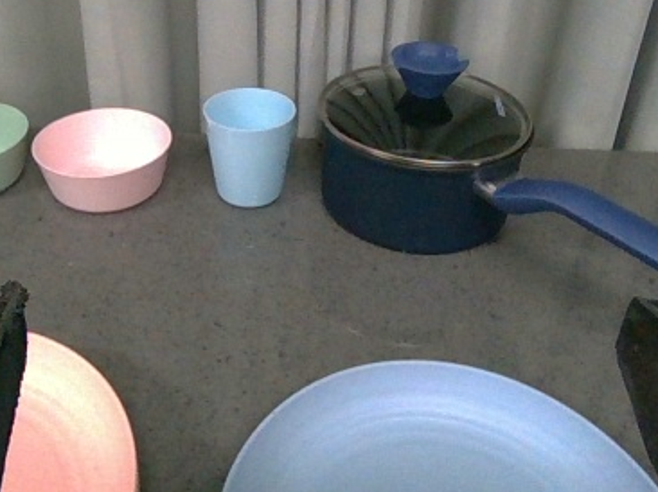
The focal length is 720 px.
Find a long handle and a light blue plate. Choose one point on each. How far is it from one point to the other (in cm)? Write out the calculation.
Long handle: at (649, 243), depth ≈ 42.0 cm
Light blue plate: at (398, 471), depth ≈ 38.2 cm
Gap across the image ≈ 19.6 cm
Depth gap = 42.0 − 38.2 = 3.8 cm
Distance = √(gap across the image² + depth gap²) = √(19.6² + 3.8²) = 20.0 cm
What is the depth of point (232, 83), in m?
0.69
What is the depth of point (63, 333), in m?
0.48
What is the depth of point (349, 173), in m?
0.55
